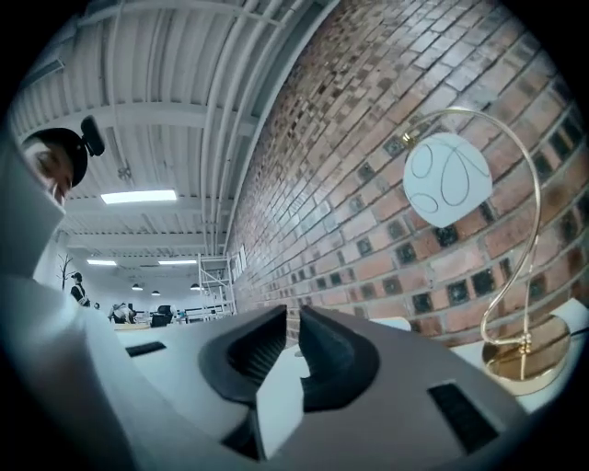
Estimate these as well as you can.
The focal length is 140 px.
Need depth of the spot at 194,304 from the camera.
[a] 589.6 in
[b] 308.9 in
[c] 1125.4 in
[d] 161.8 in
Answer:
d
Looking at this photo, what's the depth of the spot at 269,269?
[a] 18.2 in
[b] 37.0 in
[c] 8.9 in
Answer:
b
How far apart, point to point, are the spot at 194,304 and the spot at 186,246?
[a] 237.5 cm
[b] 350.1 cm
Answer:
a
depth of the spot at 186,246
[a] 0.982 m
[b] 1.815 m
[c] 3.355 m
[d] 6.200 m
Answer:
c
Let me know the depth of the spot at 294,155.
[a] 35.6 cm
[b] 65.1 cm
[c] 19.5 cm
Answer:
b
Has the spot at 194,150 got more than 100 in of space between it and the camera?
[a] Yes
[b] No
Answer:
b
